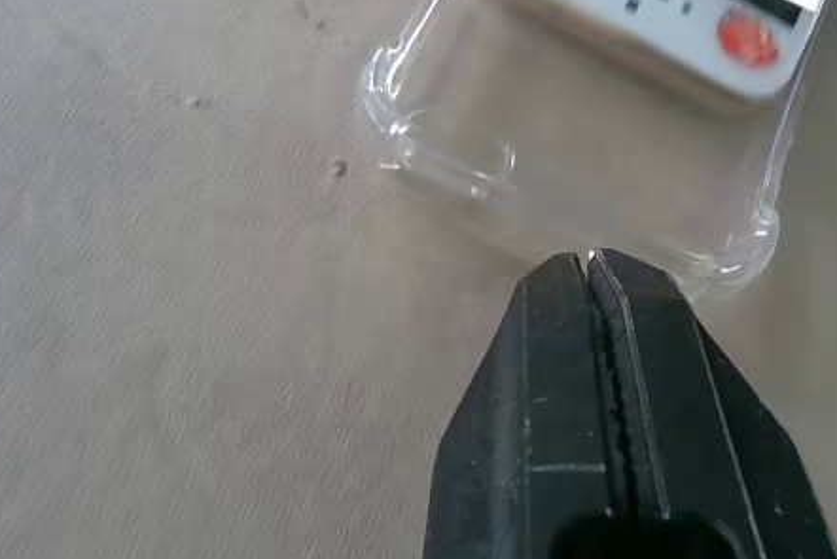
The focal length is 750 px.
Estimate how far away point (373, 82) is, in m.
0.115
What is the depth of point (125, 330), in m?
0.098
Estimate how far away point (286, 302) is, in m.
0.103
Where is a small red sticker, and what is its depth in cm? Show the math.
Position in the image: (747, 40)
Edge pixels: (723, 17), (771, 65)
Size in pixels = √((771 − 723)² + (65 − 17)²) = 68 px
Real size ≈ 1.1 cm
Depth = focal length × real size / size in pixels = 750 × 1.1 / 68 = 12.1 cm
